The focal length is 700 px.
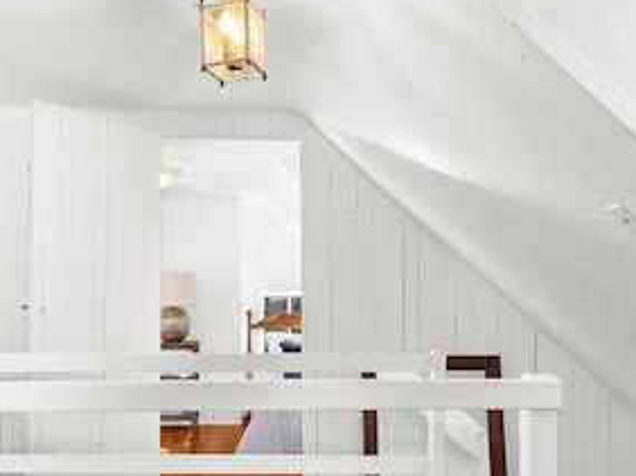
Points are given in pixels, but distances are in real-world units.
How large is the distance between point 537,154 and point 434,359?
66cm

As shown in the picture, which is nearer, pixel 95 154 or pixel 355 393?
pixel 355 393

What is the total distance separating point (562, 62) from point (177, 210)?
5.82 metres

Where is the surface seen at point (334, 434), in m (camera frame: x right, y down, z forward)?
(0.08, 0.93, 3.22)

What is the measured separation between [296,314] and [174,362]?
5433 mm

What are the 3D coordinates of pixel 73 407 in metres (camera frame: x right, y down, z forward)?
(-0.42, 0.29, 1.13)

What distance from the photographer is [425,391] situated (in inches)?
47.6

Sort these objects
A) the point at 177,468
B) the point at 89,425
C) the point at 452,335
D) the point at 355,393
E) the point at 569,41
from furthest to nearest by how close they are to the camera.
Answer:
1. the point at 452,335
2. the point at 89,425
3. the point at 177,468
4. the point at 569,41
5. the point at 355,393

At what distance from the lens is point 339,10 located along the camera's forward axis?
224cm

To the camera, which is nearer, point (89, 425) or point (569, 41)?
point (569, 41)

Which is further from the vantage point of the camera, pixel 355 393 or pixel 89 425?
pixel 89 425

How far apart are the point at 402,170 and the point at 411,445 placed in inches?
50.5

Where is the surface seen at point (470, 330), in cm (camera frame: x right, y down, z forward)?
(72, 46, 339)

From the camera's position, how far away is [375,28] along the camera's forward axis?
2.20 m

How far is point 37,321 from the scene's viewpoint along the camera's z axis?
2772mm

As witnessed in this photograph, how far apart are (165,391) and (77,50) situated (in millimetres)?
1826

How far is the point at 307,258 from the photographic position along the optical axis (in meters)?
3.31

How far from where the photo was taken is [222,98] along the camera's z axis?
10.7 ft

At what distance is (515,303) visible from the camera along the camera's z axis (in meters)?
3.37

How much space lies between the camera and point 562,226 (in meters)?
2.32

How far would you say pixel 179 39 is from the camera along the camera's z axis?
2.55 metres

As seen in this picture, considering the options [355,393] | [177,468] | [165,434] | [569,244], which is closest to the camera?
[355,393]

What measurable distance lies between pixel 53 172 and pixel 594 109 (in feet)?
6.97
